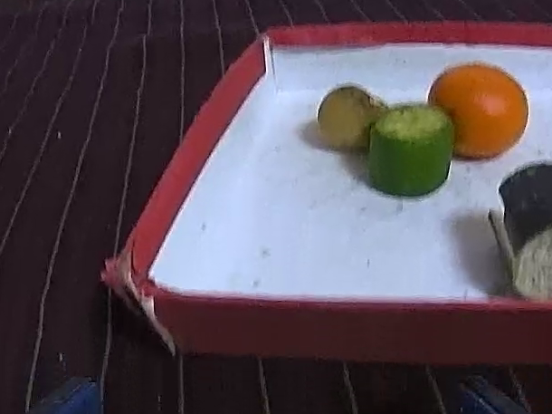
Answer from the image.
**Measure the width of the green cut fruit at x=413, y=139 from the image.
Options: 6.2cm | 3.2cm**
3.2cm

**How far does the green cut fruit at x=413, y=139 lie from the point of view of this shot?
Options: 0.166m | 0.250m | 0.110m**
0.250m

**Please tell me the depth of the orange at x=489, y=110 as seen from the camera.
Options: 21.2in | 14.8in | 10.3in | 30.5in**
10.3in

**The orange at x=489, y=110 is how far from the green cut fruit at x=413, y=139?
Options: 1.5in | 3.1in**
1.5in

